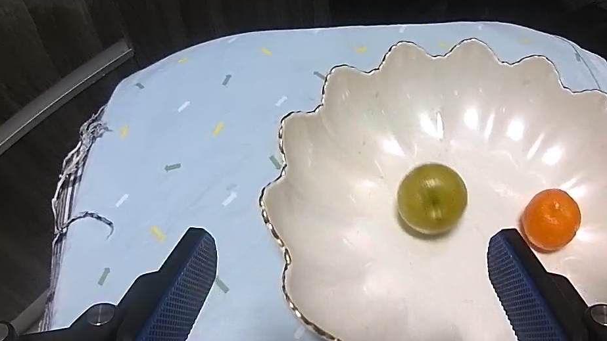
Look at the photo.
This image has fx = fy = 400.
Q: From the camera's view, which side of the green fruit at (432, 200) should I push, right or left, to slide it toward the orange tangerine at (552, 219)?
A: left
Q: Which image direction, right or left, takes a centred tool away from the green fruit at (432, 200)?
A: left
